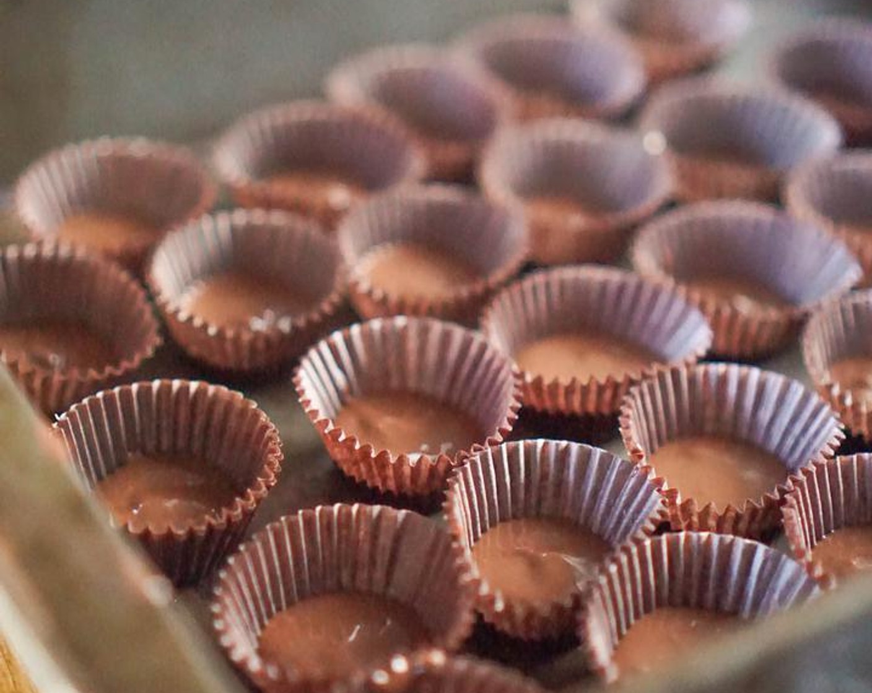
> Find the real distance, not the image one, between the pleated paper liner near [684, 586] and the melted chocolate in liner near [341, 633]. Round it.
around 0.06 m
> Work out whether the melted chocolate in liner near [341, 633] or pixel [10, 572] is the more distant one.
the melted chocolate in liner near [341, 633]
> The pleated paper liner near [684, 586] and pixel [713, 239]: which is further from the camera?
pixel [713, 239]
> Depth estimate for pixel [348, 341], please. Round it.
around 0.33 m
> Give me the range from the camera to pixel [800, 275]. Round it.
around 0.37 m
